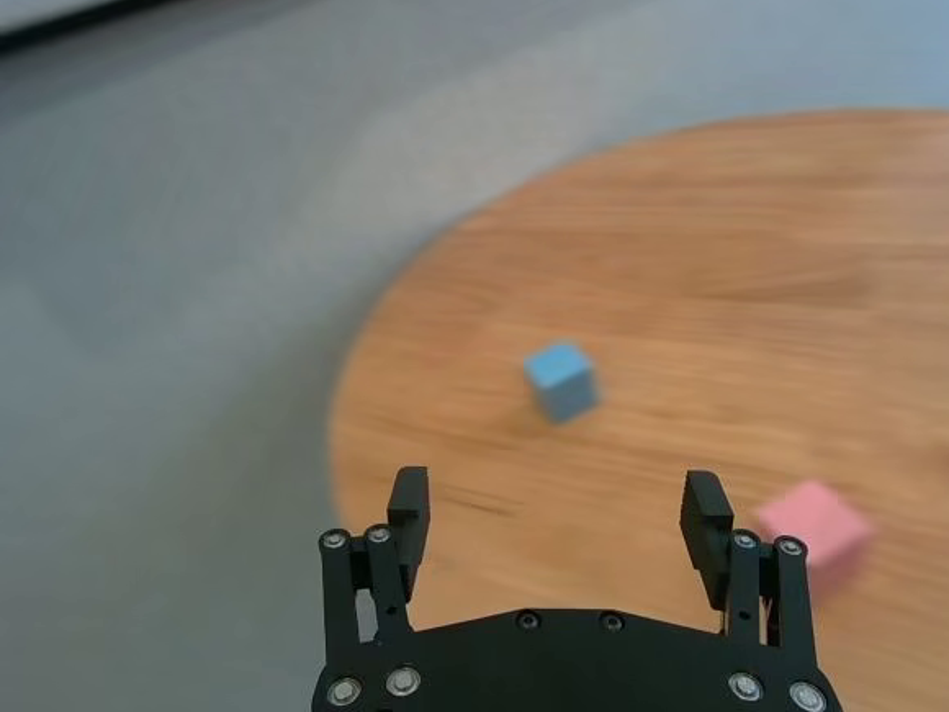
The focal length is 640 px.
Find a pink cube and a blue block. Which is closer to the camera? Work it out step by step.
Pink cube: pixel (812, 514), depth ≈ 25.2 cm
Blue block: pixel (562, 377), depth ≈ 35.1 cm
Comparison: 25.2 < 35.1
Answer: pink cube
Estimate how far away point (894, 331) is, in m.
0.360
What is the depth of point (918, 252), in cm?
41.0
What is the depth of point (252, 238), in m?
0.509
